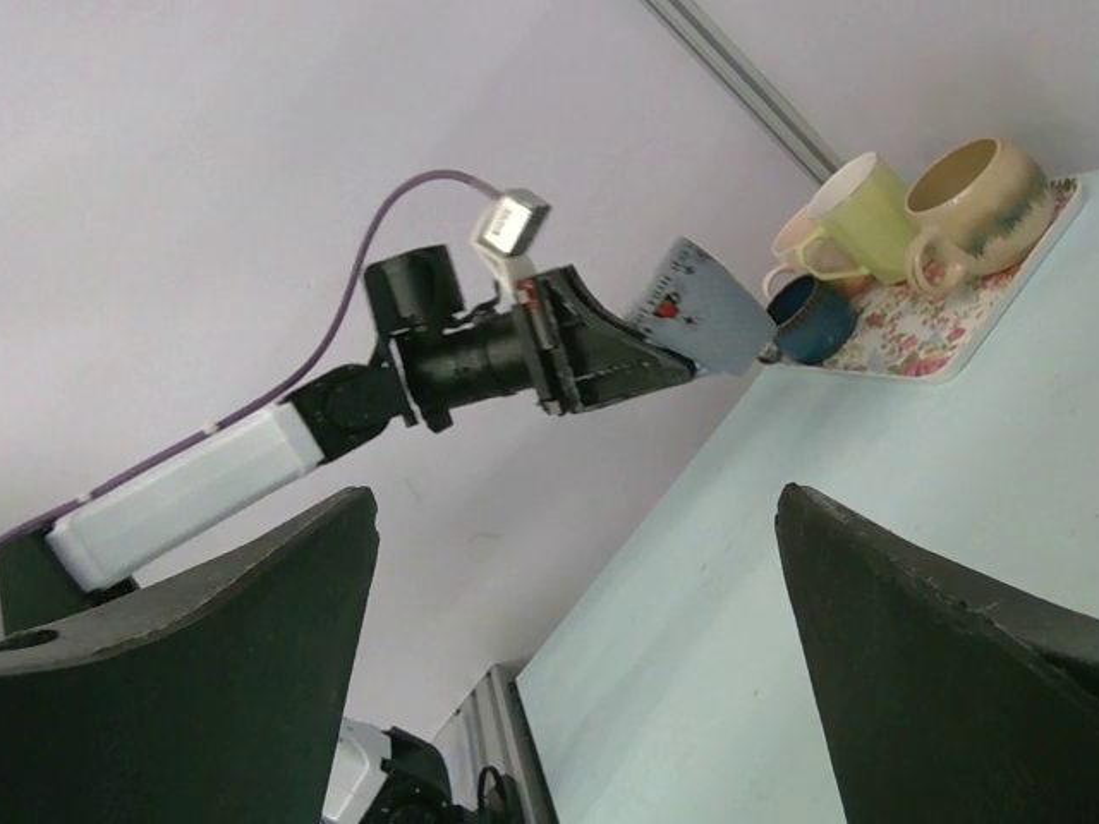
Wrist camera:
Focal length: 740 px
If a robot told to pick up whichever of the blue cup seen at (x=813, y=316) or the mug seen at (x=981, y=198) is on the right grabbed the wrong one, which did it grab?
the blue cup
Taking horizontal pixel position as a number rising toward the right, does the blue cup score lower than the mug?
yes
